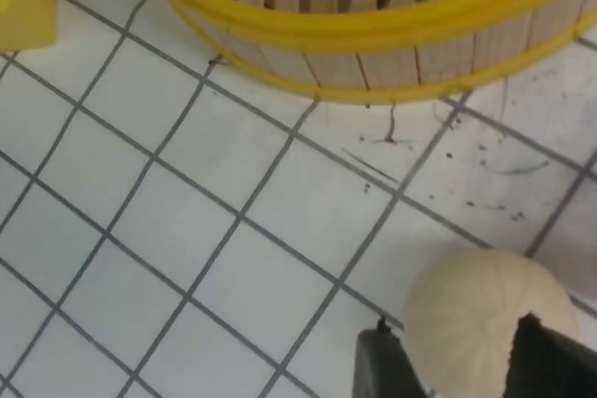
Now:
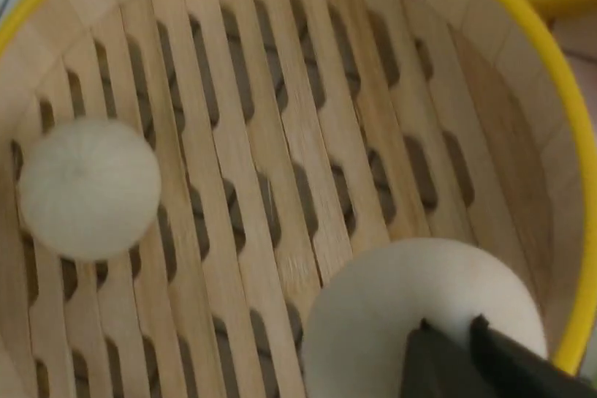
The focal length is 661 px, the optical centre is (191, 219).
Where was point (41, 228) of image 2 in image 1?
out of view
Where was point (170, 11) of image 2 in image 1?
out of view
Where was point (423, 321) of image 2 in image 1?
on the gripper
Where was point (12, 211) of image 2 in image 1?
out of view
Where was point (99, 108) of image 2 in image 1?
out of view
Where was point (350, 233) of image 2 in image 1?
out of view
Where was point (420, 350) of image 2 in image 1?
on the gripper
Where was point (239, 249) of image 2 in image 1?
out of view
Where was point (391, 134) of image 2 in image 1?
out of view
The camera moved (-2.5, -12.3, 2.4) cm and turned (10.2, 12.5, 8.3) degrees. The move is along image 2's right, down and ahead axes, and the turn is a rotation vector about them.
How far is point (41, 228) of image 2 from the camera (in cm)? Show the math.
Same point in image 1: out of view, so can't triangulate
Depth ≈ 25.1 cm
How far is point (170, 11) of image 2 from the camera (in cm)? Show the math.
Same point in image 1: out of view, so can't triangulate
Depth ≈ 28.9 cm
